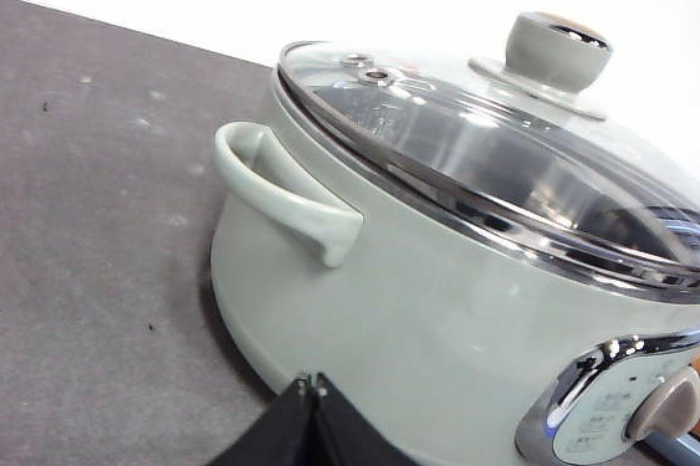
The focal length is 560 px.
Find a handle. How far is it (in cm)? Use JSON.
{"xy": [315, 214], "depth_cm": 19.5}
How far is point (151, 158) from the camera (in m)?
0.44
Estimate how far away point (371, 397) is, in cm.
22.9
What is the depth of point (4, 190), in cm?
34.7
